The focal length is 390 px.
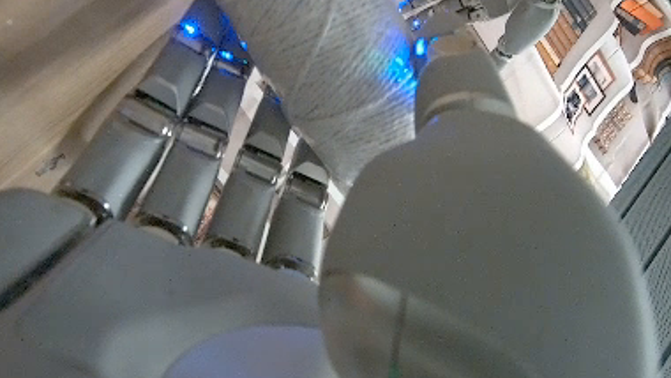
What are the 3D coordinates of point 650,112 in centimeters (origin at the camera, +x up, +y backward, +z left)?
(19.5, -111.8, -82.8)

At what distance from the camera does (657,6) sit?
1.07m

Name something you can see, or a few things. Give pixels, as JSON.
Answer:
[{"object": "spool", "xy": [313, 9]}]

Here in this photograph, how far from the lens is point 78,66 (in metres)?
0.15

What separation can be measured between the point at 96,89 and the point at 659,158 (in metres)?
2.49

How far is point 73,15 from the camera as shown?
0.11m

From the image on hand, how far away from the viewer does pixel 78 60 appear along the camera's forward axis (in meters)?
0.14

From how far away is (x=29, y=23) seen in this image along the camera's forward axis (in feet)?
0.32

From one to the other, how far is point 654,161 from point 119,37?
8.163 feet

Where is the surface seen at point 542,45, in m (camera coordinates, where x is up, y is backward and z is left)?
(0.324, -0.973, -0.493)

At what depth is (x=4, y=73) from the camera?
0.356 ft

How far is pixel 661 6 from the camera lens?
1.07 m

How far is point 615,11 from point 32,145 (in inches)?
51.93

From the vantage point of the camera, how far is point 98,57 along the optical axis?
0.16 meters

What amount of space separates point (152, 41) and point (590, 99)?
44.61 inches
